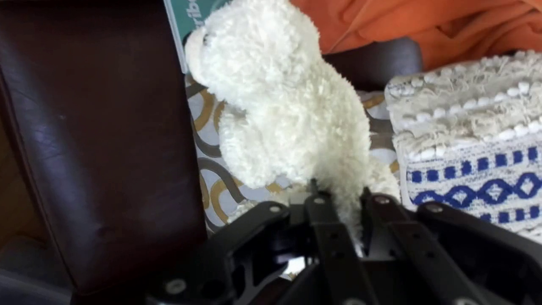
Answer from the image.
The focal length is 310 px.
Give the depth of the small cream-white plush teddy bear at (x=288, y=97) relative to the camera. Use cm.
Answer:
15.1 cm
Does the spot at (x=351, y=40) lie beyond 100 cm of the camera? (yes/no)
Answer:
No
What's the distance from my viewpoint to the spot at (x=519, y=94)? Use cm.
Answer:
38.1 cm
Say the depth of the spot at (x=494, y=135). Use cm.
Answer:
38.4 cm
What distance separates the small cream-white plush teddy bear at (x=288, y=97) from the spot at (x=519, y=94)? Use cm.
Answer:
37.6 cm
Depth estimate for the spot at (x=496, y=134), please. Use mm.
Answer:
384 mm
